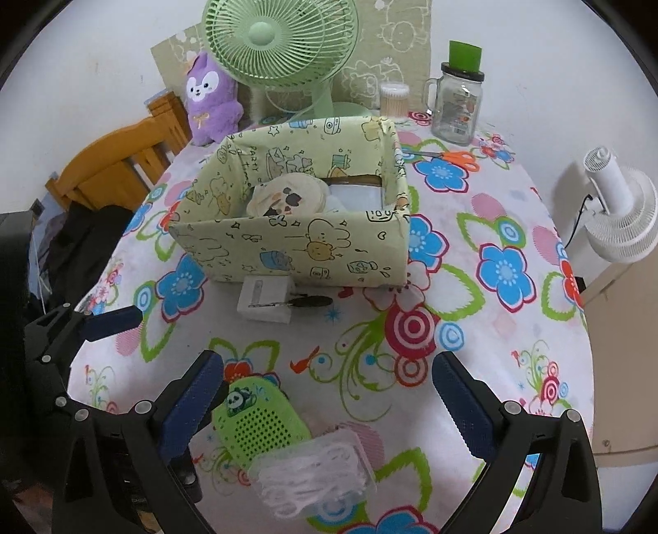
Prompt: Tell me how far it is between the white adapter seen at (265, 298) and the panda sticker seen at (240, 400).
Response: 9.4 cm

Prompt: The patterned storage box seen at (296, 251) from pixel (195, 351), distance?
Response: 15.1 cm

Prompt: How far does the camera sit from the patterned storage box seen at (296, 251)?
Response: 18.9 cm

